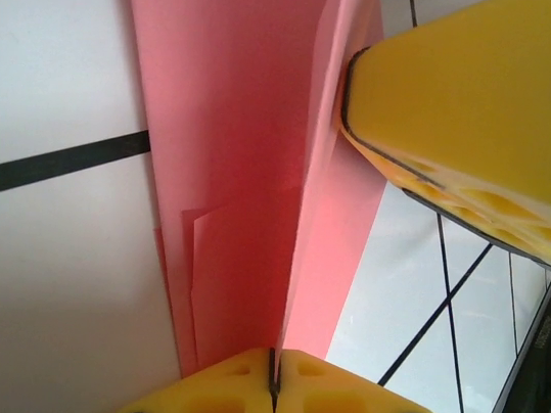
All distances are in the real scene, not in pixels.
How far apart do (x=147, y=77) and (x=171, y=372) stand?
0.192 feet

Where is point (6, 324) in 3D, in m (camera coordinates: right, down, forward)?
(-0.041, 0.018, 0.060)

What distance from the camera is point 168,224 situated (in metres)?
0.080

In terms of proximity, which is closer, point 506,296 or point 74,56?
point 74,56

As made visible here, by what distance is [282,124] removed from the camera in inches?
3.95

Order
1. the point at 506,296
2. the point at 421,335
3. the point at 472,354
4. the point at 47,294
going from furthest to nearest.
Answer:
the point at 506,296
the point at 472,354
the point at 421,335
the point at 47,294

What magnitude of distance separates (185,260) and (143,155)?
0.88 inches

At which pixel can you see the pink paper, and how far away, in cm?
(240, 179), 9.1 cm

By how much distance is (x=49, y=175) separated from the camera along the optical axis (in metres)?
0.065

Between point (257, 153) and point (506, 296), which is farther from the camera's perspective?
point (506, 296)

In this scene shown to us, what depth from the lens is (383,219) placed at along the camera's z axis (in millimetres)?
142

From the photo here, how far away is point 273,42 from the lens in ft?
0.320

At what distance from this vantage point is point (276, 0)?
0.323ft

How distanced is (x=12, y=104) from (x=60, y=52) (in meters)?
0.012

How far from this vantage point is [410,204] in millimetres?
157

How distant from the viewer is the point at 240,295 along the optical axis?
91 millimetres

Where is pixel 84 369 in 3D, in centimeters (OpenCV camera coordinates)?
(-3.3, 2.8, 6.8)

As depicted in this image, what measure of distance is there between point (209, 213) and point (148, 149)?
0.018m
